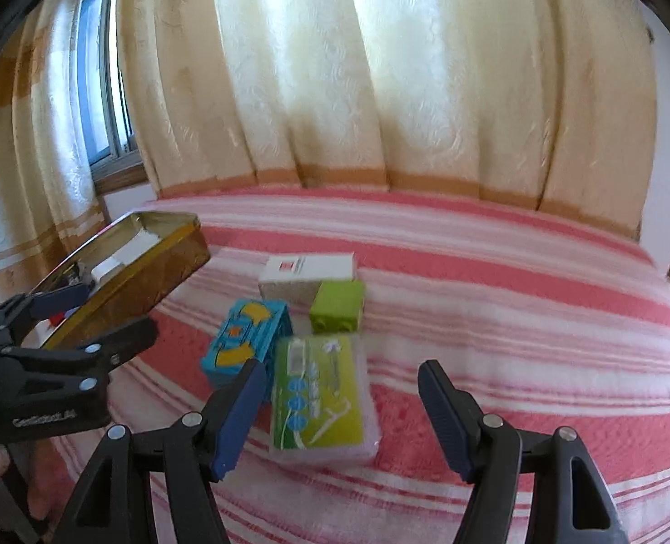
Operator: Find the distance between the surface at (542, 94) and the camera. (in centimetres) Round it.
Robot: About 25 centimetres from the camera.
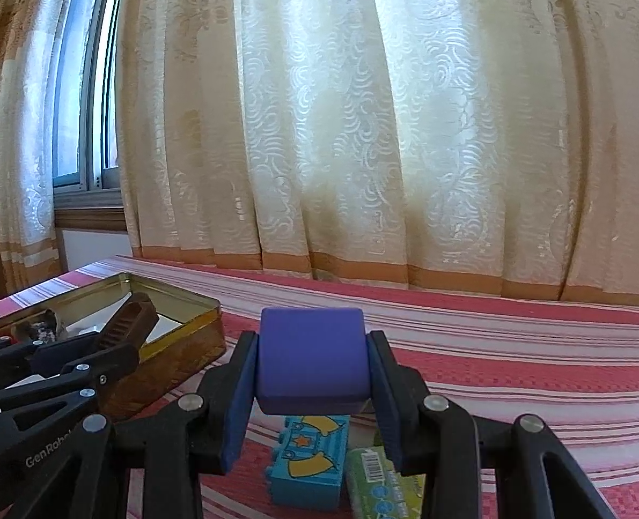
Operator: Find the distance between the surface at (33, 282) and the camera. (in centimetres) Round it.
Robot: About 71 centimetres from the camera.
